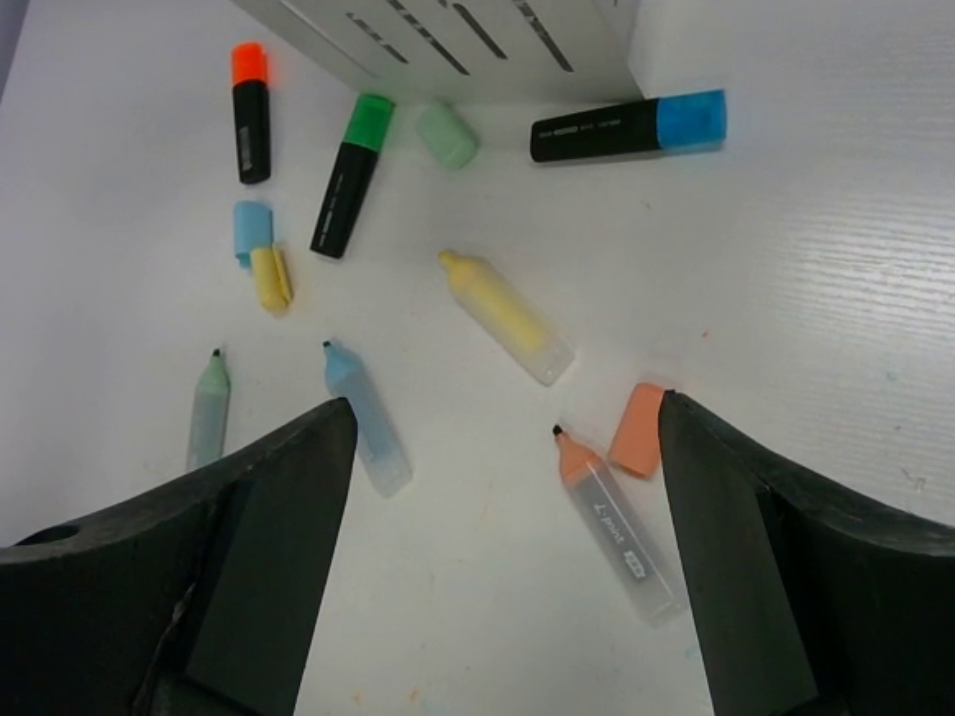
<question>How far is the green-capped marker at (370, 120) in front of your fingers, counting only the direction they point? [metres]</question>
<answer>About 0.281 m along the axis.</answer>
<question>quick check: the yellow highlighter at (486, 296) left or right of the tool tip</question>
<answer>From what I can see, left.</answer>
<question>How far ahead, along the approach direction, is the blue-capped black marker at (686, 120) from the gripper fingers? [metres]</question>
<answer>About 0.204 m, forward only.</answer>
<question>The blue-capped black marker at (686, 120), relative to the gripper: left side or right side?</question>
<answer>Should be right.</answer>
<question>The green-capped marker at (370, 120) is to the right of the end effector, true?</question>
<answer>nope</answer>
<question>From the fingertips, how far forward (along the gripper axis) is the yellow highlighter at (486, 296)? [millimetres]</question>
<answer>160 mm along the approach axis.</answer>
